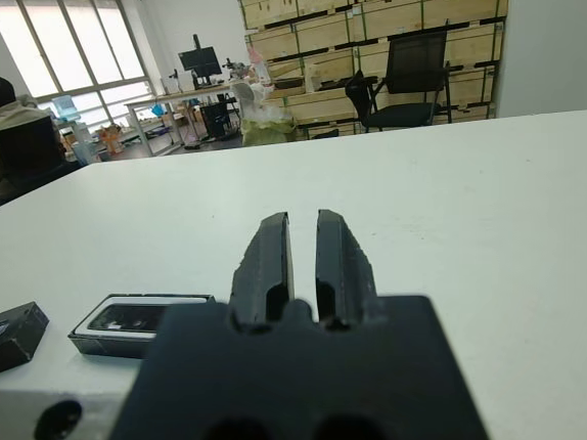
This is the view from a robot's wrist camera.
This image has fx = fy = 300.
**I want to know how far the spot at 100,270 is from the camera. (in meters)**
0.364 m.

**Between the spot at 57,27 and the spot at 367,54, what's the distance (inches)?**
approx 149.7 in

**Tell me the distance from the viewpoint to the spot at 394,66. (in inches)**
Looks like 88.0 in.

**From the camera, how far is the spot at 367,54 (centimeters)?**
Looks like 250.1 cm.

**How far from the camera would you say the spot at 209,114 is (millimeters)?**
About 3876 mm from the camera.

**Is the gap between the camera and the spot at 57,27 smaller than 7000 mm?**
yes

